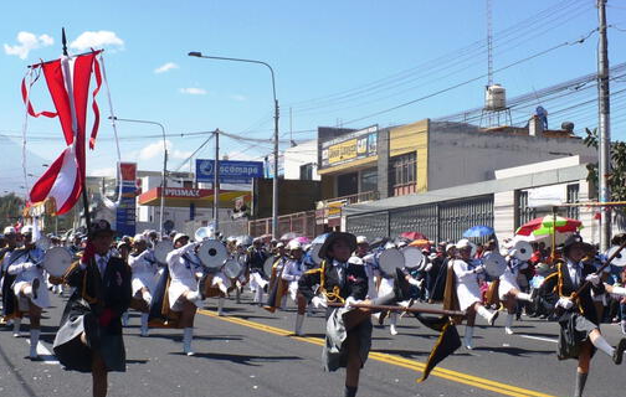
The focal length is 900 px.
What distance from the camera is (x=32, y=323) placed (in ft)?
40.2

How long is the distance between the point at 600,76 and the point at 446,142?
67.9 ft

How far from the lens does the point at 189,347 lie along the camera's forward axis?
42.5 ft

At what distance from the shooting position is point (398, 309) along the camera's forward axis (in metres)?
7.32

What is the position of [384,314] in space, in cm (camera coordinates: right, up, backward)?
(126, -205, -1588)

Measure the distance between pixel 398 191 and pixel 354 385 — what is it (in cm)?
3703

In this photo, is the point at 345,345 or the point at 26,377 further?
the point at 26,377

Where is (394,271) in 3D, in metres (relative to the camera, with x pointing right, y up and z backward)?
(0.88, -0.78, -9.70)

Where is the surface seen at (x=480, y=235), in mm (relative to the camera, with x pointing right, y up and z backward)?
(4751, -1042, -25548)

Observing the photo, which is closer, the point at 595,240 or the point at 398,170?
the point at 595,240

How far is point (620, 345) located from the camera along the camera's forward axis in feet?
26.4

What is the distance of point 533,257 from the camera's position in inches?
896

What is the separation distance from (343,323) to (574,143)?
3994cm

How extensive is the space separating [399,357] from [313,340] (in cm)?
255

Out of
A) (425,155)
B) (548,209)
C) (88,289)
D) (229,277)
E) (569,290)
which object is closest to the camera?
(88,289)

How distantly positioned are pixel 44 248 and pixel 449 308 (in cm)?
685

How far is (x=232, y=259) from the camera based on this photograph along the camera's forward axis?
72.7ft

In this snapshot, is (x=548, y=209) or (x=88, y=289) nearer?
(x=88, y=289)

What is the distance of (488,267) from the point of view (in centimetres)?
1485

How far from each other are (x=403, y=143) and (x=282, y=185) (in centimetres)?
1371

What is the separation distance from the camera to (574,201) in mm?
27439

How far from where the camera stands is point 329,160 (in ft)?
169

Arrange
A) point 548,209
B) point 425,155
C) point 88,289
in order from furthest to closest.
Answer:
1. point 425,155
2. point 548,209
3. point 88,289
